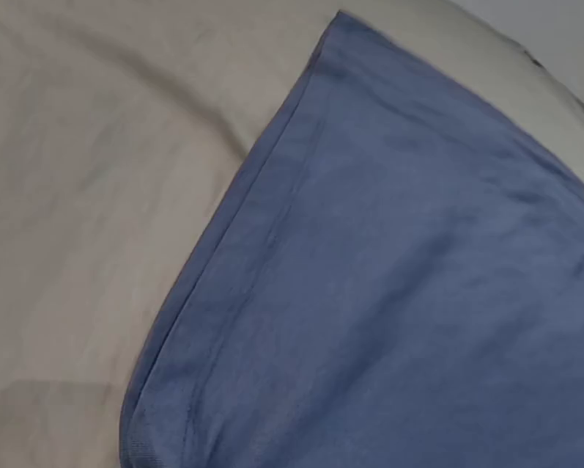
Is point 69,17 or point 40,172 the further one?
point 69,17

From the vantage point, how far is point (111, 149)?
0.19m

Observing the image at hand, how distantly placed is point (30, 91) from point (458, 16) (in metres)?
1.09

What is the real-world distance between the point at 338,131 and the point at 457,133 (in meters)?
0.12

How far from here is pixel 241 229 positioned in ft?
0.61

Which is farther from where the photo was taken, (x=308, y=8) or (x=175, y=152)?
(x=308, y=8)

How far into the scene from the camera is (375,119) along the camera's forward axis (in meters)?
0.29

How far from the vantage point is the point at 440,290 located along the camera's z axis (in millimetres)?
224

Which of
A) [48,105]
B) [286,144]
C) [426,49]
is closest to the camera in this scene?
[48,105]

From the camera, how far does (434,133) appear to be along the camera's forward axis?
0.31 meters

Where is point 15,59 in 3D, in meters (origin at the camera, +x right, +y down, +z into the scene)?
(-0.157, -0.116, 0.204)

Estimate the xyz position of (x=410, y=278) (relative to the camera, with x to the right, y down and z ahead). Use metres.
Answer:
(0.063, 0.021, 0.216)

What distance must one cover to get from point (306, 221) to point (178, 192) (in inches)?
2.47

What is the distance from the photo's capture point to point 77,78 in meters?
0.21

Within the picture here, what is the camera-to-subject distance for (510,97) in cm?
58.4

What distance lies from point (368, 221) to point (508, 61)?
34.55 inches

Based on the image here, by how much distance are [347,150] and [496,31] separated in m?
1.31

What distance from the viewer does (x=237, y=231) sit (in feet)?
0.61

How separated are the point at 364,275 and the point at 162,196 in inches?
4.00

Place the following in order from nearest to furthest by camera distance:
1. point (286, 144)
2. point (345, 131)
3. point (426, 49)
point (286, 144)
point (345, 131)
point (426, 49)

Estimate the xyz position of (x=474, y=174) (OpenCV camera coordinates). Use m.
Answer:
(0.138, -0.048, 0.301)

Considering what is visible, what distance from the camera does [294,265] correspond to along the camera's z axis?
188mm

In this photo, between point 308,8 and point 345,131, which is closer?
point 345,131
